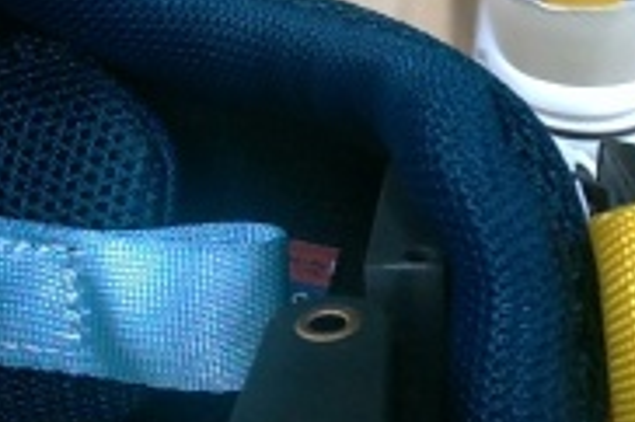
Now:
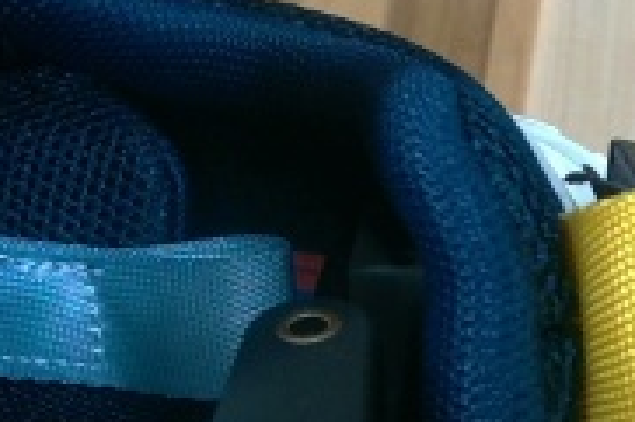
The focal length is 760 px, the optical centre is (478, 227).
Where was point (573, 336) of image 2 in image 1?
moved
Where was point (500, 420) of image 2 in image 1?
moved
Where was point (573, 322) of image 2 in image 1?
moved
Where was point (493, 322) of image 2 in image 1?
moved
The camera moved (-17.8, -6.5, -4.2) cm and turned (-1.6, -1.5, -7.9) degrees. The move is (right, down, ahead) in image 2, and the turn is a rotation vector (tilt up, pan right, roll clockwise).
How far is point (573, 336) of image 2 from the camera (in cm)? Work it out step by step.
Match in image 1: it moved, so can't triangulate
Estimated depth ≈ 8.4 cm
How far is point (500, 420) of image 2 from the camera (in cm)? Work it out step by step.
Match in image 1: it moved, so can't triangulate
Estimated depth ≈ 7.9 cm
